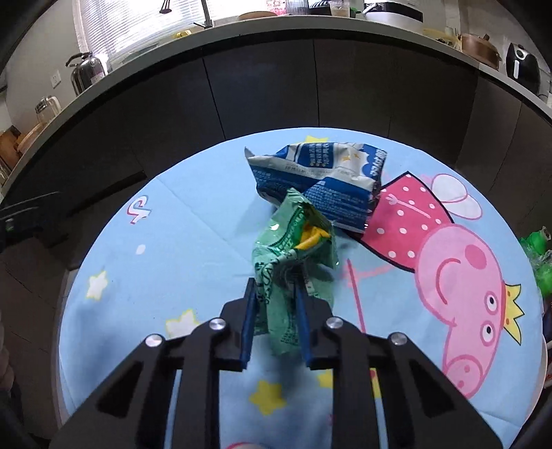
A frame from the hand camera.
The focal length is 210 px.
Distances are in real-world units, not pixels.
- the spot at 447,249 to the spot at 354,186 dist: 110 millimeters
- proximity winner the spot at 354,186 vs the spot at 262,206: the spot at 354,186
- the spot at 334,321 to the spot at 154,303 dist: 152 millimeters
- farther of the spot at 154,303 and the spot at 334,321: the spot at 154,303
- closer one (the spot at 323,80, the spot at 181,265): the spot at 181,265
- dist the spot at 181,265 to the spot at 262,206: 96 millimeters
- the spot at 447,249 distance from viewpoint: 143 millimeters
